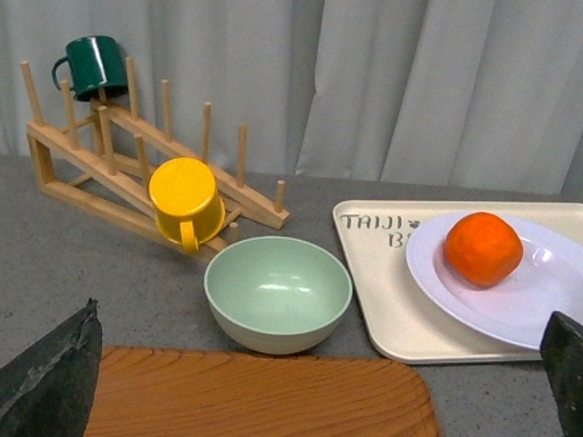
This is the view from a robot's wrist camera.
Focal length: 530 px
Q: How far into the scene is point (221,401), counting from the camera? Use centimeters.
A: 41.8 centimeters or so.
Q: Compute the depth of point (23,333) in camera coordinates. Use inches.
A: Depth: 18.6 inches.
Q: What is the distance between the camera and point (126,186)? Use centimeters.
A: About 59.5 centimeters.
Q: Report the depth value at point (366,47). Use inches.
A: 26.6 inches, roughly.
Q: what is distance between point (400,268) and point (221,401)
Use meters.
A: About 0.274 meters apart.
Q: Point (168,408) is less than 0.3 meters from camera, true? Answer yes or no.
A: No.
